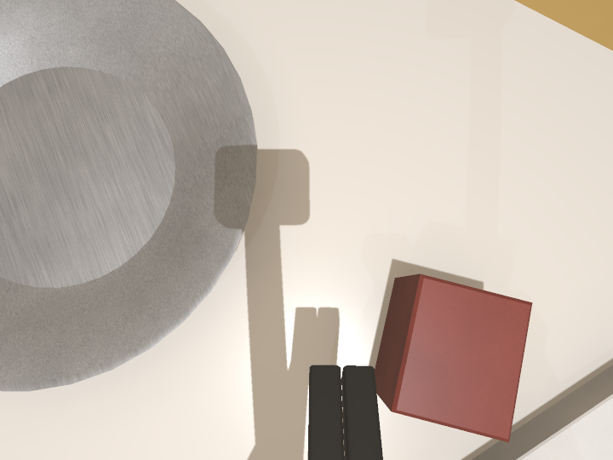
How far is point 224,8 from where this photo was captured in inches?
8.91

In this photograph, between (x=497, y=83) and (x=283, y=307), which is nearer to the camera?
(x=283, y=307)

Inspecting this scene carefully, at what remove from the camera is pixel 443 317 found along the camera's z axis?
0.522ft

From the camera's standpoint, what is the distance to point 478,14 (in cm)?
23.0

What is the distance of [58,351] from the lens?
0.591ft

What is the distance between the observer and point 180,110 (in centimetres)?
20.8

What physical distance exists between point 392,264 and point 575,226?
0.097 m

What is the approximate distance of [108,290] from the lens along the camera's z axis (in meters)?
0.195

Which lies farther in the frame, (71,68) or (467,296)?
(71,68)

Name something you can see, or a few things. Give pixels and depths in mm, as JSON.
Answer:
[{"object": "block", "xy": [452, 354], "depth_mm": 157}, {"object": "plate", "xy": [112, 181], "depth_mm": 206}]

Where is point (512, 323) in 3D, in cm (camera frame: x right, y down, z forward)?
(7.9, 3.6, 16.0)

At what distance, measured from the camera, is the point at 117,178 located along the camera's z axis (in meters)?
0.206

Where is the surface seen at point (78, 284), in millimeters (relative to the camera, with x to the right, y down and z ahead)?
(-109, 26, 198)

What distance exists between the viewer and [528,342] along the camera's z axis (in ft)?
0.666

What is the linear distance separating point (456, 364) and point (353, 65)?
0.517ft

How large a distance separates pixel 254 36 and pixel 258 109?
4.2 centimetres

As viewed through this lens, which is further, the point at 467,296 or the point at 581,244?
the point at 581,244

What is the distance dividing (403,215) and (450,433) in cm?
10.6
